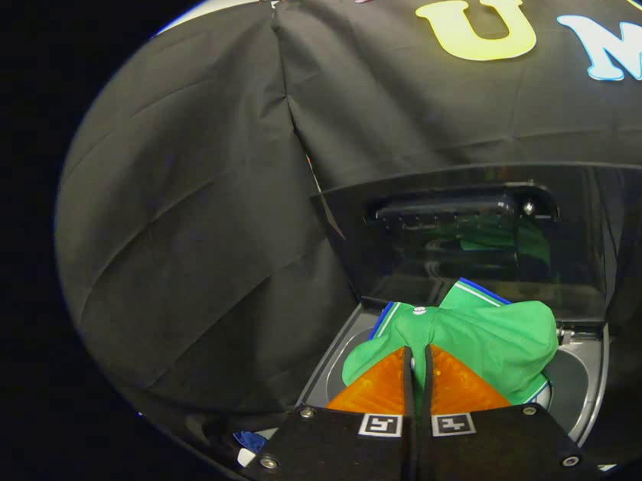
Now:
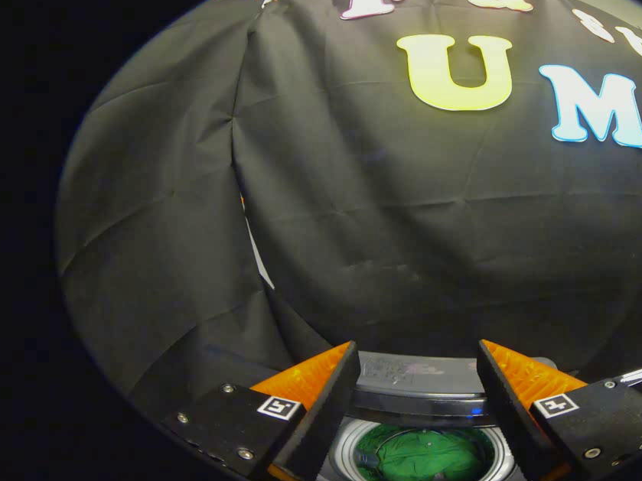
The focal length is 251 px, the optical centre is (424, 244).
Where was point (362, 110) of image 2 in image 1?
[402, 70]
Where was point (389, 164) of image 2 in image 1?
[437, 112]
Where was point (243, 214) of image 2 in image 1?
[311, 171]
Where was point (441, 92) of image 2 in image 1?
[470, 46]
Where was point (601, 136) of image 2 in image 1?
[638, 75]
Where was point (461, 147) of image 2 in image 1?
[502, 91]
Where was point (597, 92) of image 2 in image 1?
[618, 36]
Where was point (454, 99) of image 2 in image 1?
[484, 51]
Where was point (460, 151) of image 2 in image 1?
[501, 95]
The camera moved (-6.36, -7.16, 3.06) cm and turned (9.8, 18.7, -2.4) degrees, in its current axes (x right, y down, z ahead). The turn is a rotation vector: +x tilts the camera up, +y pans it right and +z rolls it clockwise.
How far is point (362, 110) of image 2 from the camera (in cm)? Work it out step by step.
In image 1: (402, 70)
Lens distortion: too large to triangulate
Depth by eye ≈ 54.4 cm
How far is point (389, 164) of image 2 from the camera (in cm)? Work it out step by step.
In image 1: (437, 112)
Lens distortion: too large to triangulate
Depth by eye ≈ 60.2 cm
